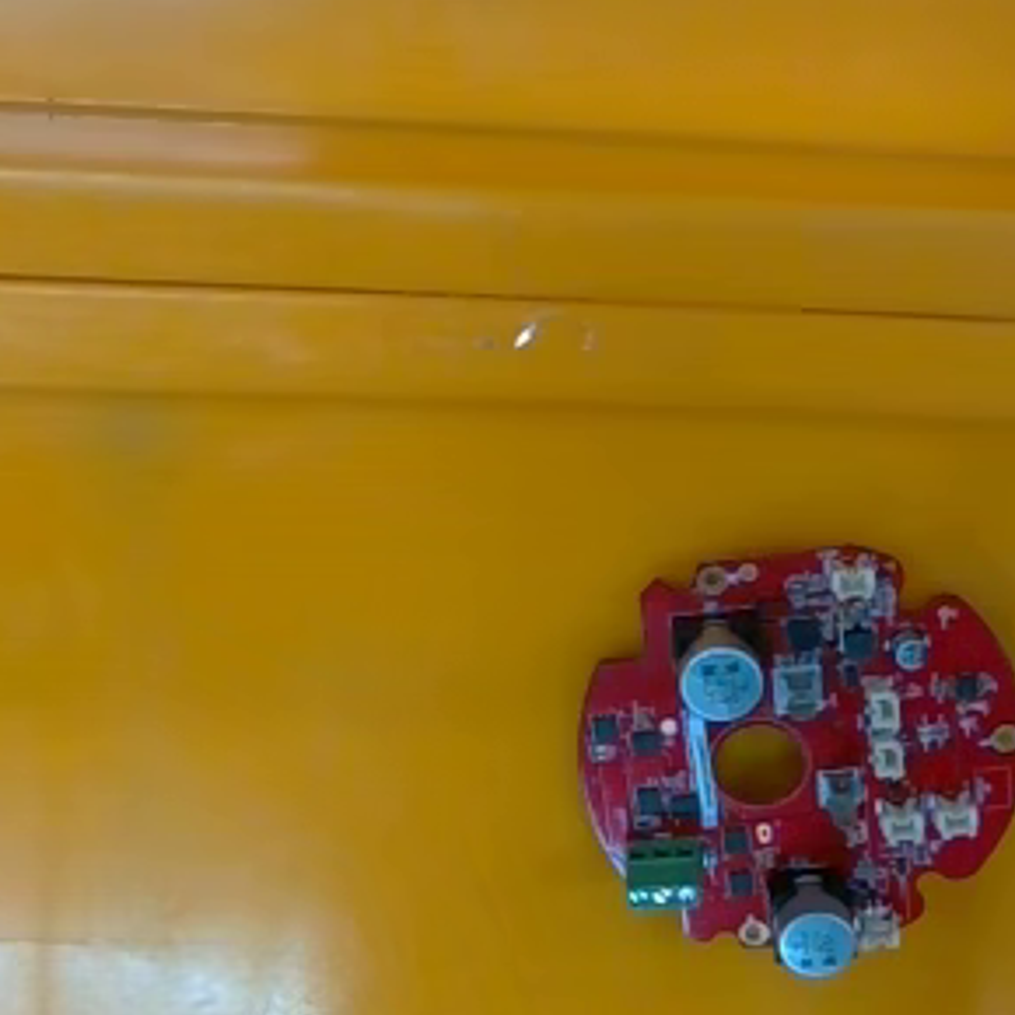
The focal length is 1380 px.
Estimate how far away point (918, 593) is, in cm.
28.2
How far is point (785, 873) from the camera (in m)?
0.291
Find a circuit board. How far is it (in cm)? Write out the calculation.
Pixel: (796, 747)
Edges: (634, 655), (983, 864)
Span in pixels = √((983 - 634)² + (864 - 655)²) = 407 px
True span ≈ 8.6 cm
Distance from the camera = focal length × true span / span in pixels = 1380 × 8.6 / 407 = 29.2 cm
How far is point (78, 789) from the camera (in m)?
0.286
